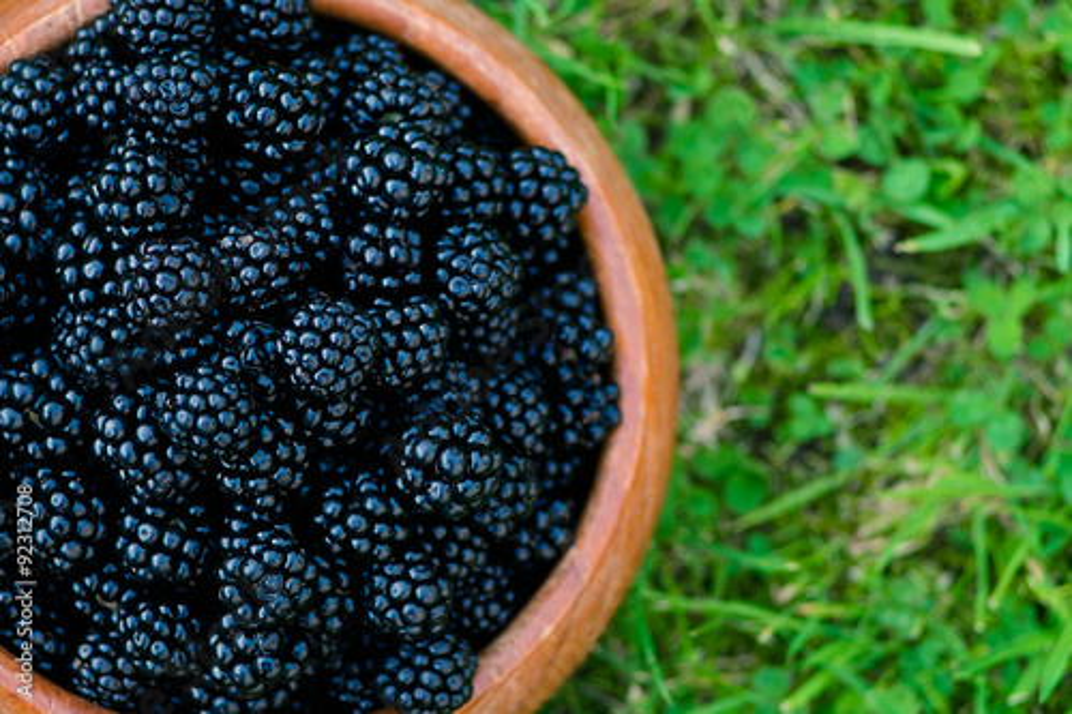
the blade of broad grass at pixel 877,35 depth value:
0.43 meters.
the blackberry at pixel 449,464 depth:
0.32 meters.
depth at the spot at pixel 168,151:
0.33 meters.
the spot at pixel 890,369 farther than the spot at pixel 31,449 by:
0.11 meters.
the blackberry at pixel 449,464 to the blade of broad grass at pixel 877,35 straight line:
0.18 meters.
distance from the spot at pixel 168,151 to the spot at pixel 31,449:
0.07 meters.
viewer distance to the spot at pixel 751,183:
0.44 meters.
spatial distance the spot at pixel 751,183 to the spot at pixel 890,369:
0.06 meters.
